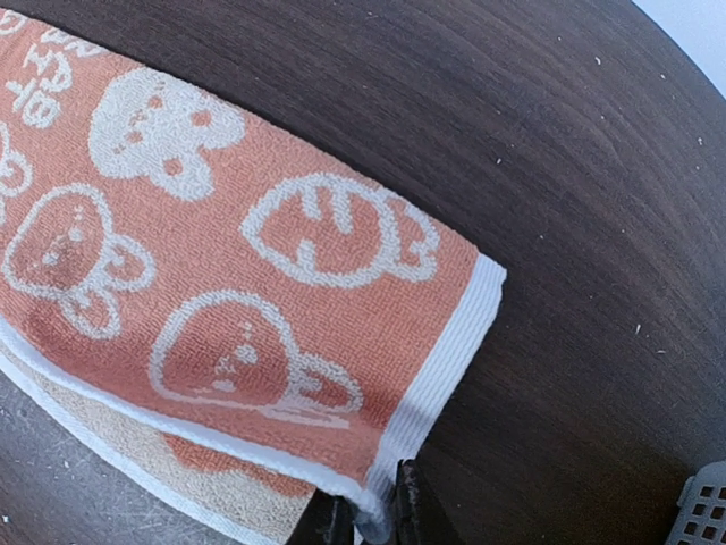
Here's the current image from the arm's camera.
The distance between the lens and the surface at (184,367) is 0.109 m.
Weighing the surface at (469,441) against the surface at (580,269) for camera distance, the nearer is the surface at (469,441).
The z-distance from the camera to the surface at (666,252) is 0.172 m.
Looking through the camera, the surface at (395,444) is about 0.113 m away.
